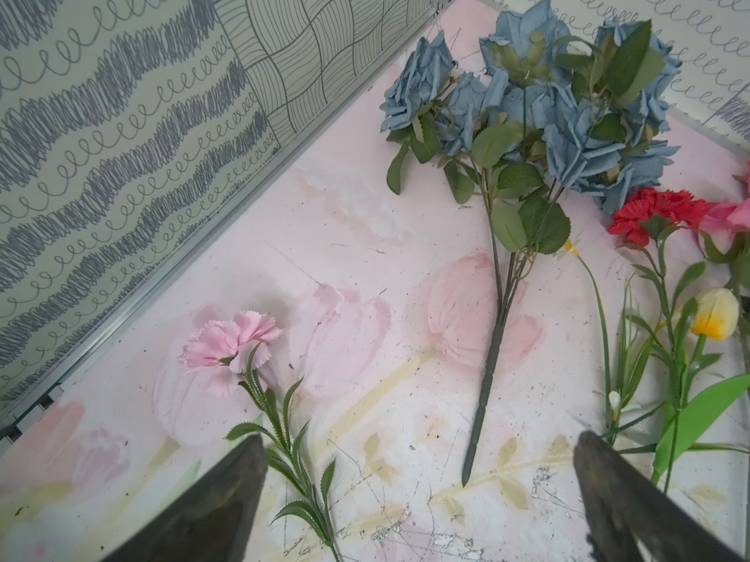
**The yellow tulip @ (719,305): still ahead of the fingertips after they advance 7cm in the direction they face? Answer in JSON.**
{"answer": true}

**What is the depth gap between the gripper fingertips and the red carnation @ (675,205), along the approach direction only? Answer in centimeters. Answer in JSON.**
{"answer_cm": 20.7}

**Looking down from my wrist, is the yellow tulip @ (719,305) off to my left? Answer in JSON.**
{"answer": false}

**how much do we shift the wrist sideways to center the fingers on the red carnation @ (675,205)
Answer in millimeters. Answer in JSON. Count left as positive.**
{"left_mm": -223}

